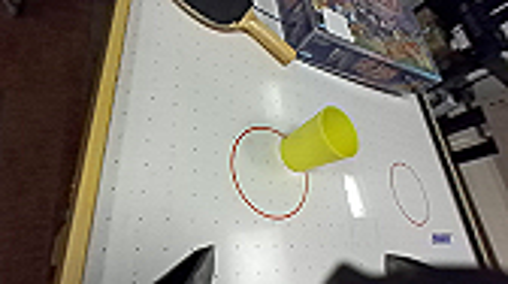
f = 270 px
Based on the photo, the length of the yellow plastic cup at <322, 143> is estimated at 0.096 m.
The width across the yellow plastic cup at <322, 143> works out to 0.050 m.
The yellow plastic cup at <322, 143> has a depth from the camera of 0.315 m.
